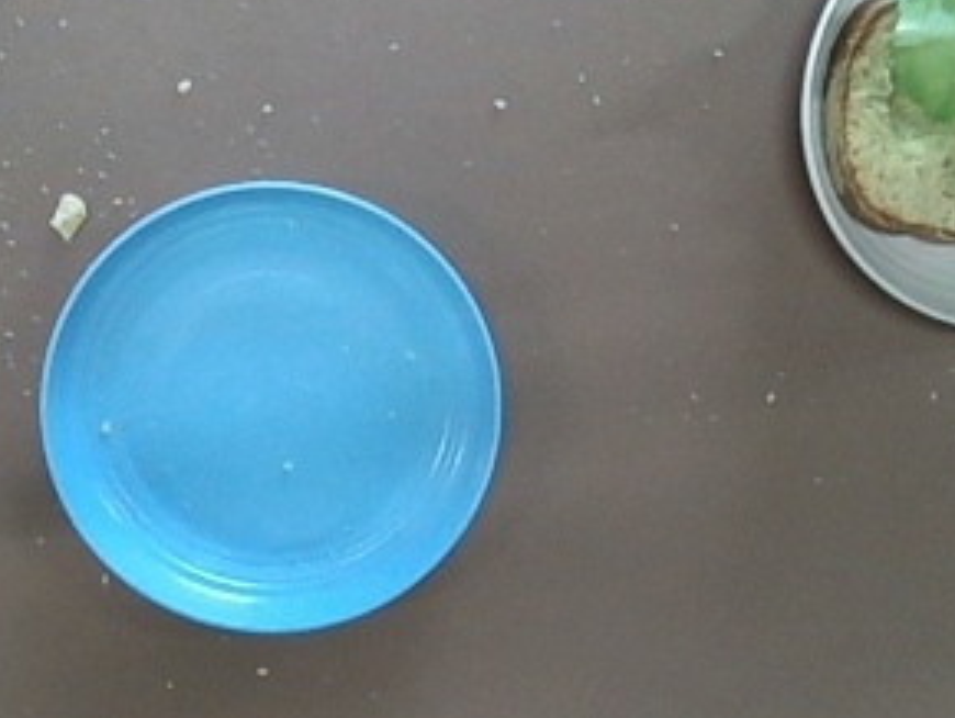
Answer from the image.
How far is the blue plate from where the picture was taken? Roughly is fine.
Answer: 57 cm
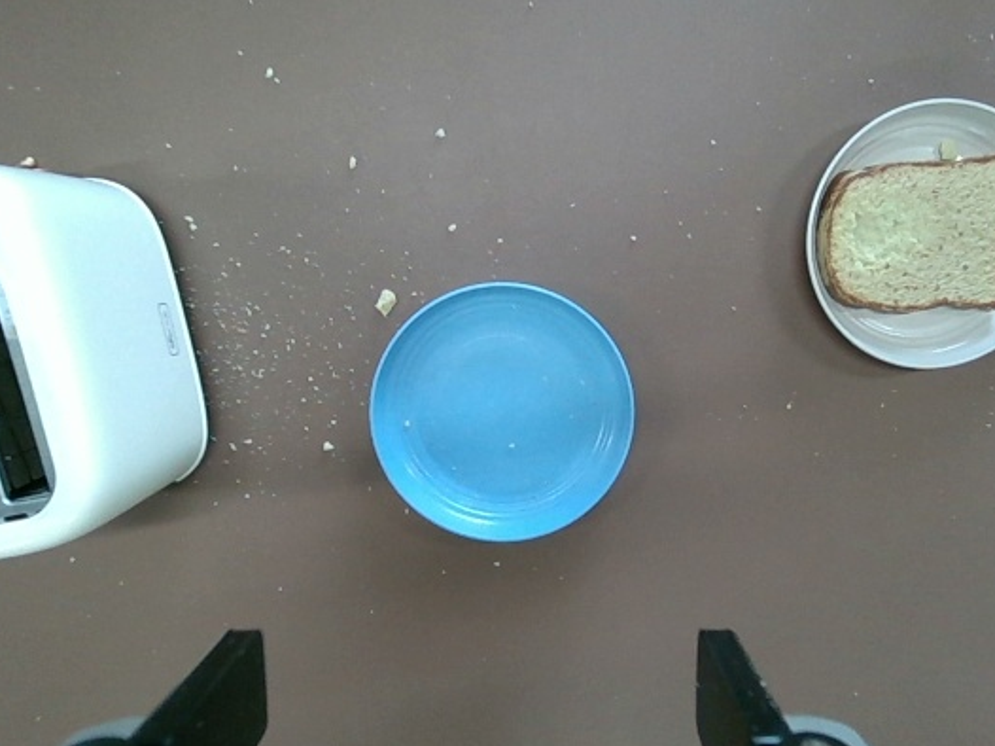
How far is the blue plate from where the picture was taken? Roughly is fine.
Answer: 57 cm
